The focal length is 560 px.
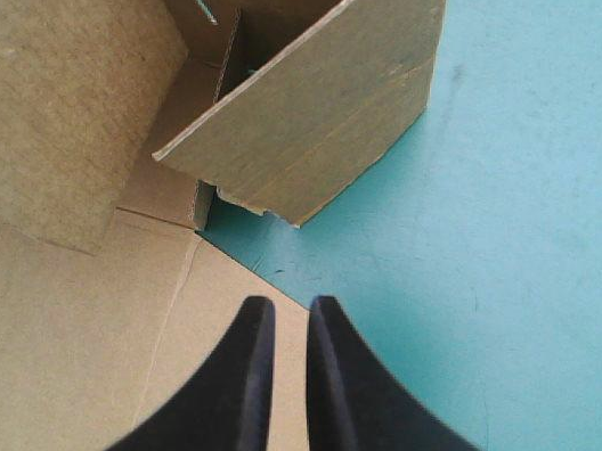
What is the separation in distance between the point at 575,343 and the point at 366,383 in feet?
0.76

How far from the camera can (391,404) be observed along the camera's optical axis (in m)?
0.08

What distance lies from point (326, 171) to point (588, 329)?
14.8 centimetres

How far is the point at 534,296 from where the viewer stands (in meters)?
0.29

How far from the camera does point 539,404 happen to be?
0.917ft

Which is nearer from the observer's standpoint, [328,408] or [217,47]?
[328,408]

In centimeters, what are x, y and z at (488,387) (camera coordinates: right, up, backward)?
(9.0, -7.8, -28.3)

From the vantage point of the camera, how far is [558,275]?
0.936 feet

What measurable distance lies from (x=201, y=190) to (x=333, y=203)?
0.07 m

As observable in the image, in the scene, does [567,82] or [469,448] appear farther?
[567,82]

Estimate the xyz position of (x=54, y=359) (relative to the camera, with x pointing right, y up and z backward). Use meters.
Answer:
(-0.136, -0.073, -0.313)

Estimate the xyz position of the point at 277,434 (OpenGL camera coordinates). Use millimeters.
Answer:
(-12, -106, -295)

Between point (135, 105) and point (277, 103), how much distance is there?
0.15 meters

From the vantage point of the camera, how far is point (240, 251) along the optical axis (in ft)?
1.01

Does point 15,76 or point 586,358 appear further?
point 586,358

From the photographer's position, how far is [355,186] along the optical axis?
30.5 centimetres

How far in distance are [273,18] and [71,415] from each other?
0.23m

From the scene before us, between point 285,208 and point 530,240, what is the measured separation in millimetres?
126

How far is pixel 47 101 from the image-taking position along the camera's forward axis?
0.740 feet

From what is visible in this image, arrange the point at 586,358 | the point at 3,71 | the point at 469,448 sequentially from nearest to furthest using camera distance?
the point at 469,448
the point at 3,71
the point at 586,358

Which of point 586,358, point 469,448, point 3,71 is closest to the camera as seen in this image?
point 469,448

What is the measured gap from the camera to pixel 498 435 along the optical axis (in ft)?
0.92

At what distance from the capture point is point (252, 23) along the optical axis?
0.27 meters
